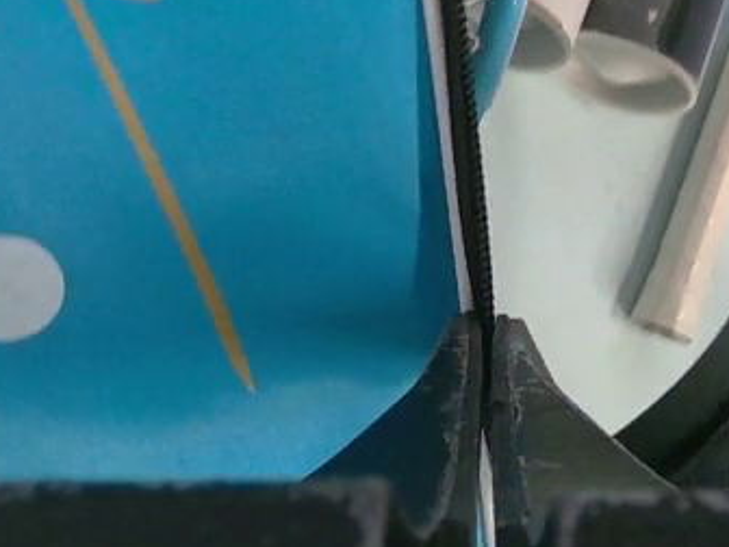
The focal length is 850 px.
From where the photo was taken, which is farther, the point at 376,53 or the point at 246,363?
the point at 246,363

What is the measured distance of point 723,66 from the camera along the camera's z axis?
1.283 ft

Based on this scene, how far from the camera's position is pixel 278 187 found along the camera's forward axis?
141 millimetres

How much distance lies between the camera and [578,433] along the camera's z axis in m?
0.092

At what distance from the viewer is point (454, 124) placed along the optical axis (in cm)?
13.1

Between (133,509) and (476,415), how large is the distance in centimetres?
6.8

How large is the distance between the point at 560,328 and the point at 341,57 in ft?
0.840

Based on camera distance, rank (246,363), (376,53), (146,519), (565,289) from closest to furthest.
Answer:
1. (146,519)
2. (376,53)
3. (246,363)
4. (565,289)

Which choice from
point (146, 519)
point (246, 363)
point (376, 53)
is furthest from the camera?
point (246, 363)

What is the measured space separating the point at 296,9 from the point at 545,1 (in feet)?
0.506

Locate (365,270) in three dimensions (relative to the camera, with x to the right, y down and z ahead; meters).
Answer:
(0.001, -0.001, 0.148)

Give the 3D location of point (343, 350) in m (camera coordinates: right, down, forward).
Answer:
(-0.003, 0.014, 0.157)

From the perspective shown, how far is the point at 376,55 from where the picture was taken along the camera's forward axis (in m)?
0.129

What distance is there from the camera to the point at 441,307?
0.495 ft

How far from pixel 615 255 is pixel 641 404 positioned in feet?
0.255

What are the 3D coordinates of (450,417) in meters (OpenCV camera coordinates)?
(0.010, 0.016, 0.098)

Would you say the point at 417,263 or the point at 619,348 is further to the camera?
the point at 619,348

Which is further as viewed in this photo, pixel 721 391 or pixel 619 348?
pixel 619 348

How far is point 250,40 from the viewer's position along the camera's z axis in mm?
129

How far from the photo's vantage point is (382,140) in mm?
136

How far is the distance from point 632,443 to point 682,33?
170 mm

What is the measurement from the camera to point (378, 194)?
0.462 ft
